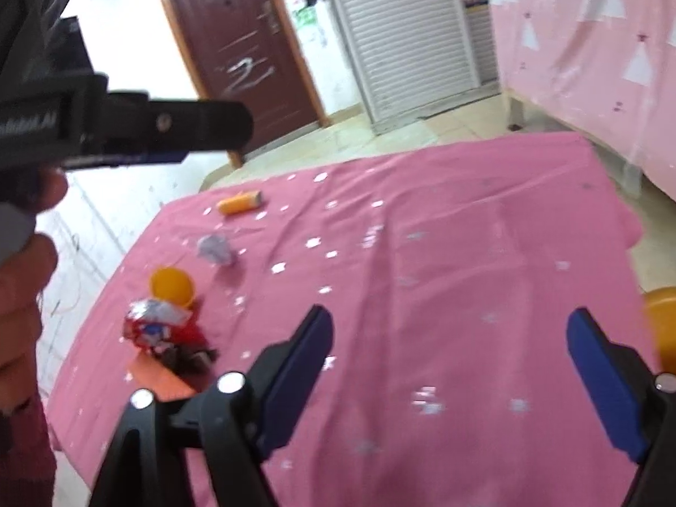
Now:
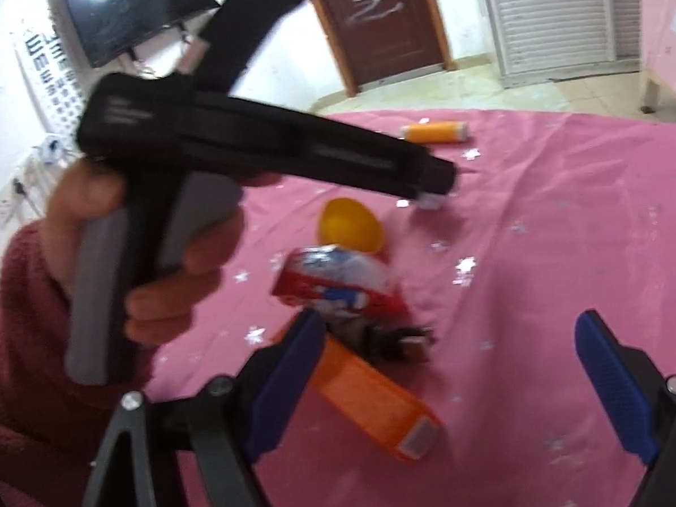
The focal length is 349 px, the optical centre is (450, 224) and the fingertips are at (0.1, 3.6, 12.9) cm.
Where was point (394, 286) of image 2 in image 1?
[187, 321]
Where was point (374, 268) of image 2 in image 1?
[174, 310]
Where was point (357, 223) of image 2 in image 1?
[175, 284]
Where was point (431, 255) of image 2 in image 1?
[223, 299]
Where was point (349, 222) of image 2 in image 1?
[170, 283]
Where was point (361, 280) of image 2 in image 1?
[166, 319]
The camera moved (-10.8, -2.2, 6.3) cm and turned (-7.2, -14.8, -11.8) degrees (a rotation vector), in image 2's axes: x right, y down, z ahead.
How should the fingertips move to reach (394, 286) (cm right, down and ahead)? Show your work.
Match in image 1: (187, 321)
Lens distortion: too large to triangulate
Estimated depth: about 16.5 cm
Right of the camera = (x - centre x) * depth / focal length = (394 - 450) * 16.5 / 349 = -2.6 cm
Down from the camera = (y - centre y) * depth / focal length = (286 - 224) * 16.5 / 349 = 2.9 cm
Offset = (right, down, depth) - fingertips = (-2.6, 2.9, 16.5) - (0.1, 3.6, 12.9) = (-2.7, -0.7, 3.6) cm
Between the fingers? no
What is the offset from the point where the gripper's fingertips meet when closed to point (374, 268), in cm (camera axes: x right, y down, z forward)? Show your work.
Match in image 1: (174, 310)
Lens distortion: too large to triangulate
Estimated depth: about 15.9 cm
Right of the camera = (x - centre x) * depth / focal length = (374 - 450) * 15.9 / 349 = -3.5 cm
Down from the camera = (y - centre y) * depth / focal length = (268 - 224) * 15.9 / 349 = 2.0 cm
Offset = (right, down, depth) - fingertips = (-3.5, 2.0, 15.9) - (0.1, 3.6, 12.9) = (-3.6, -1.6, 3.0) cm
Between the fingers? no
